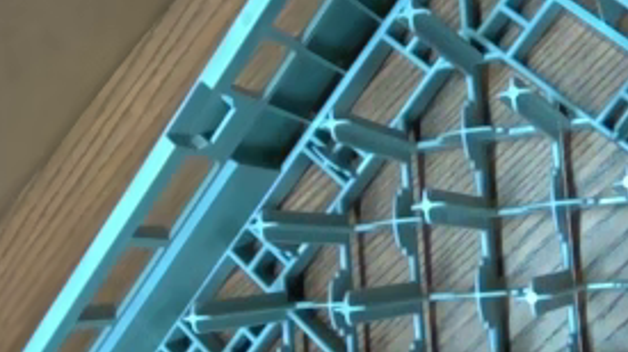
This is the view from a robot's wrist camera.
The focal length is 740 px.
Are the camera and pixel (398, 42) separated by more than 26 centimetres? yes
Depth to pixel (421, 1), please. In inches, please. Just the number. 15.1
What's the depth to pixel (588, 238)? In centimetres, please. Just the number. 33.6
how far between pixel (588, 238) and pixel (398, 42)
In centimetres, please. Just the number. 13.7
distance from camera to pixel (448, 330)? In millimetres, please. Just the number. 363
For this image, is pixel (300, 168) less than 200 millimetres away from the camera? no
